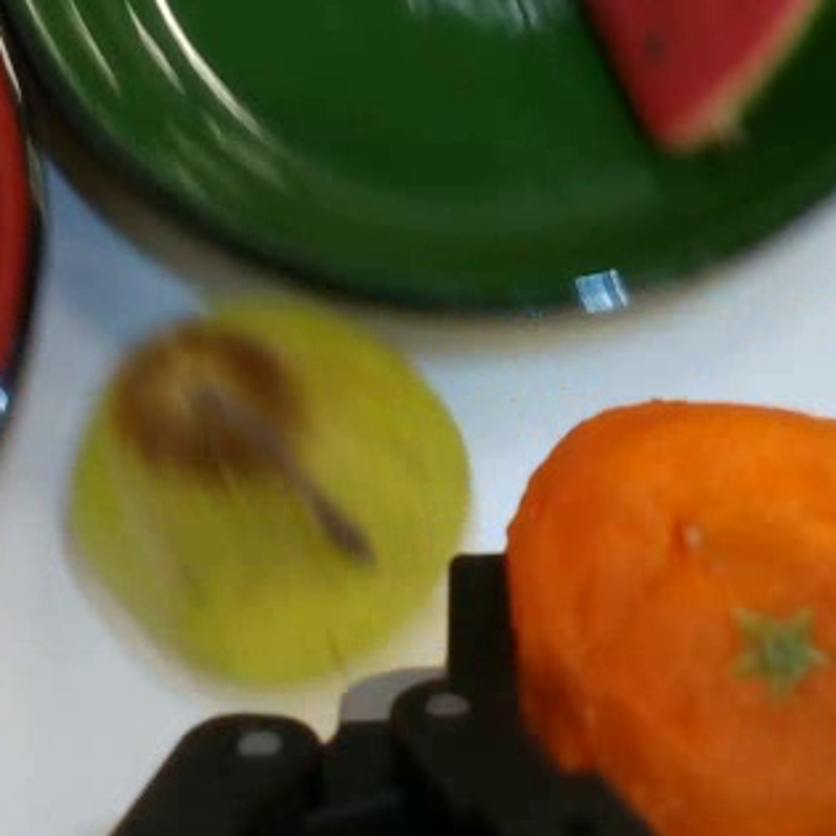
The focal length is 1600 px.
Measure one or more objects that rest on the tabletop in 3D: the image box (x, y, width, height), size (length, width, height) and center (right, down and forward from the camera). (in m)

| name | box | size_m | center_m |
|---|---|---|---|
| green pear | [69, 303, 401, 382] | [0.066, 0.061, 0.091] | [-0.024, 0.016, 0.301] |

